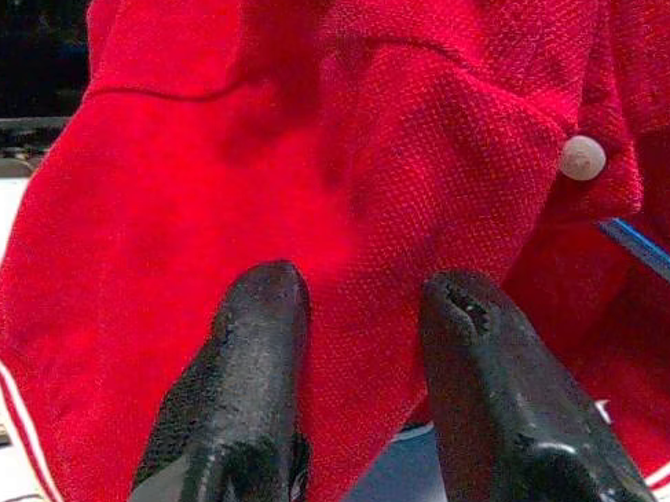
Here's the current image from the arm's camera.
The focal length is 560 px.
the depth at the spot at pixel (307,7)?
around 11.9 centimetres

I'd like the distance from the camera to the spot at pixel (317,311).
around 10.1 centimetres

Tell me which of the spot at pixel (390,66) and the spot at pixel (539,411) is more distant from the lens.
the spot at pixel (390,66)

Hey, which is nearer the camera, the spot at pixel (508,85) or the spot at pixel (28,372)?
the spot at pixel (508,85)

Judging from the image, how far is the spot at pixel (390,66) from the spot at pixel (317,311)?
around 4.7 centimetres

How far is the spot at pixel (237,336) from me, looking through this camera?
around 7.0 centimetres

